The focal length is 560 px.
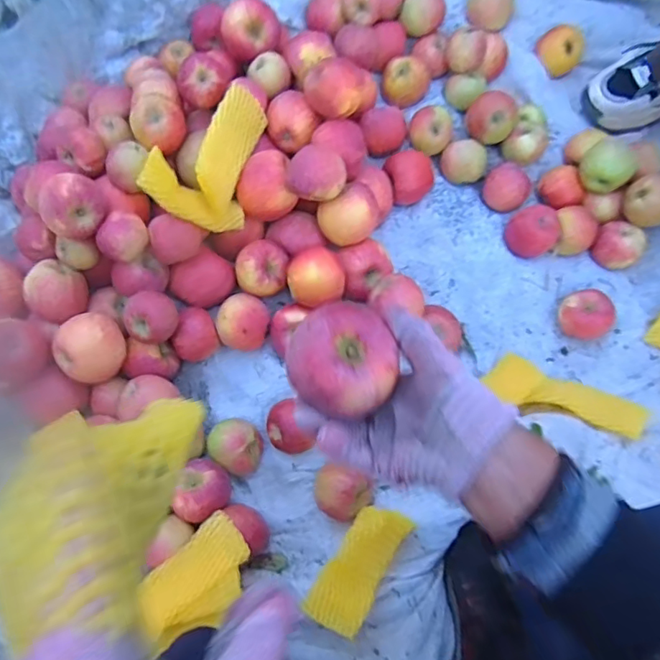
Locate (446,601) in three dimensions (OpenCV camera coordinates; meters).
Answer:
(0.139, 0.329, 0.675)

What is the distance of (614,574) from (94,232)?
1.948 feet

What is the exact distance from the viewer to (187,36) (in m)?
0.853

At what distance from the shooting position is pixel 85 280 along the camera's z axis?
27.47 inches

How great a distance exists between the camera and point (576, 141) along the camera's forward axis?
2.847 ft

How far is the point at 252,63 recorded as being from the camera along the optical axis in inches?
29.88

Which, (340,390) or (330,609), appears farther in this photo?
(330,609)

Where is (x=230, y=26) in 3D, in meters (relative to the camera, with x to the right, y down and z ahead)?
(-0.135, -0.407, 0.761)

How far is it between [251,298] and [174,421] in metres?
0.479

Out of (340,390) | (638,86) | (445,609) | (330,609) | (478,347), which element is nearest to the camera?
(340,390)

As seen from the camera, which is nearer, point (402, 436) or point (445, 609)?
point (402, 436)

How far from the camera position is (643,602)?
0.990ft

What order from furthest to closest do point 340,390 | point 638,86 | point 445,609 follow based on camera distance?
1. point 638,86
2. point 445,609
3. point 340,390

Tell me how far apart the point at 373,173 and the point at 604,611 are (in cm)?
59.6

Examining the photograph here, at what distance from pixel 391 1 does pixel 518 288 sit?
1.551 feet

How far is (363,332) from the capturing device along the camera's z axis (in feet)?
1.217

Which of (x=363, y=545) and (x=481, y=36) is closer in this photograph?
(x=363, y=545)

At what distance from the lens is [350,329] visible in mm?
370

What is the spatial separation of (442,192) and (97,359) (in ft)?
1.753

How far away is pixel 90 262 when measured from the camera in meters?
0.680

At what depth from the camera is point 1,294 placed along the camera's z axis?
0.648 metres

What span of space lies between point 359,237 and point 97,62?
48.0 cm

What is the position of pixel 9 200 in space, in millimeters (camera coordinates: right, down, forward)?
(-455, -183, 768)
